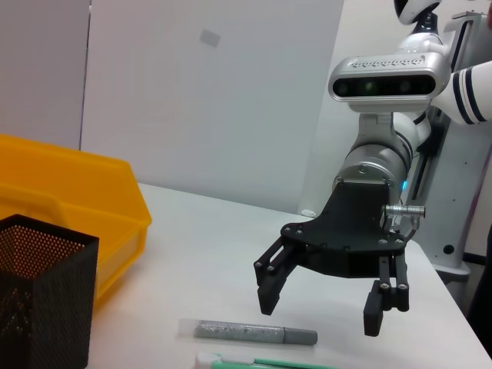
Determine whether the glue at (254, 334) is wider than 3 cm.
no
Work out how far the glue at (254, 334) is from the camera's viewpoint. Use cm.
43.1
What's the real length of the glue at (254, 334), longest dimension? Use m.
0.131
